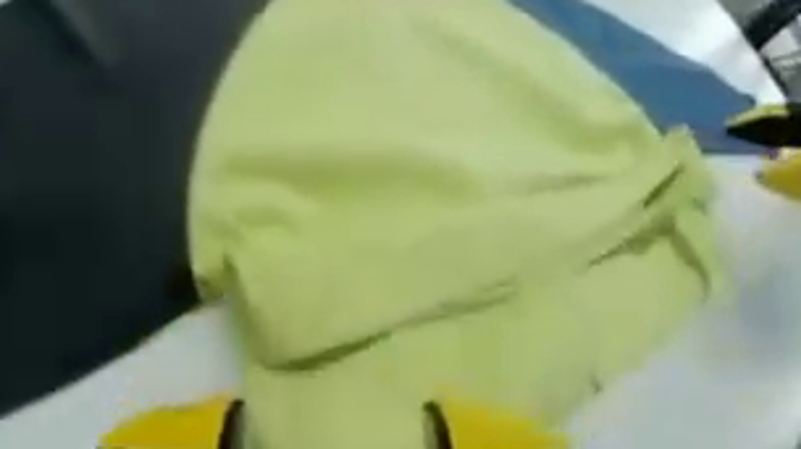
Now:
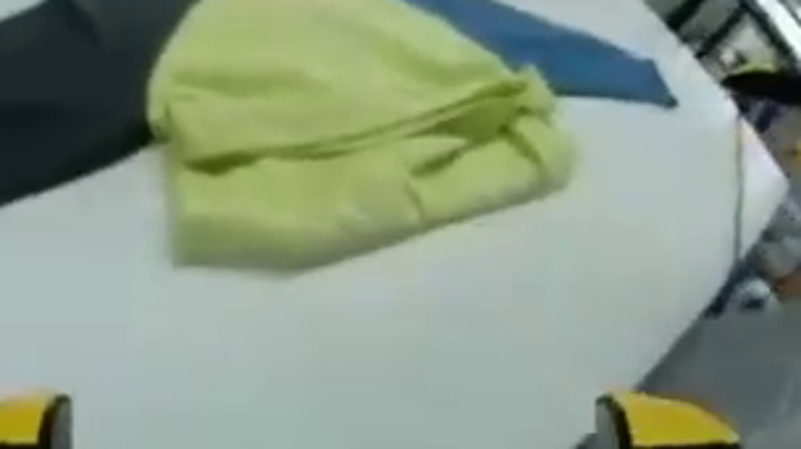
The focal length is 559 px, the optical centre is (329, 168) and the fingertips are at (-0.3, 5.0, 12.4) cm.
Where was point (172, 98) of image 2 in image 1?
[229, 210]
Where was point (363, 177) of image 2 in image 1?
[526, 344]
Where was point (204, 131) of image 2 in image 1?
[284, 279]
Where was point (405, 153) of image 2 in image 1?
[578, 296]
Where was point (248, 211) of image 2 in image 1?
[353, 433]
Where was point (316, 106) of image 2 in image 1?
[455, 215]
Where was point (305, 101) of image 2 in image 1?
[438, 205]
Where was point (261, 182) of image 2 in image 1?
[376, 373]
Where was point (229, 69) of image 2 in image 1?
[316, 140]
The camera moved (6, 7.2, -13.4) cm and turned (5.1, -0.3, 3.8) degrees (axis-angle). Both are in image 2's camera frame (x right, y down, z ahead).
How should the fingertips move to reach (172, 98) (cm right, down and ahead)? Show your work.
Match in image 1: (229, 210)
Lens distortion: small
Without the rotation = (229, 210) rotated by (-5.1, 0.3, -3.8) degrees = (236, 267)
Disparity in y = 267 − 98 = 169 px
Pixels from centre = 267 − 168 = 99 px
Depth = (focal length × move down − pixels from centre × move ahead) ÷ disparity = (559 × 7.2 − 99 × (-13.4)) ÷ 169 = (4024.8 − (-1326.6)) ÷ 169 = 5351.4 ÷ 169 = 31.7 cm
Right of the camera ≈ -9.2 cm
Down from the camera ≈ -4.1 cm
Offset = (right, down, depth) − fingertips = (-9.2, -4.1, 31.7) − (-0.3, 5.0, 12.4) = (-8.9, -9.1, 19.3) cm
Between the fingers? no
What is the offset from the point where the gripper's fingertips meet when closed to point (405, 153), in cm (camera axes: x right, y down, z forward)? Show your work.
Match in image 1: (578, 296)
Lens distortion: too large to triangulate
Estimated depth ≈ 33.4 cm
Right of the camera = (x − centre x) × depth ÷ focal length = (405 − 329) × 33.4 ÷ 559 = 4.5 cm
Down from the camera = (y − centre y) × depth ÷ focal length = (153 − 168) × 33.4 ÷ 559 = -0.9 cm
Offset = (right, down, depth) − fingertips = (4.5, -0.9, 33.4) − (-0.3, 5.0, 12.4) = (4.8, -5.9, 21.0) cm
Between the fingers? no
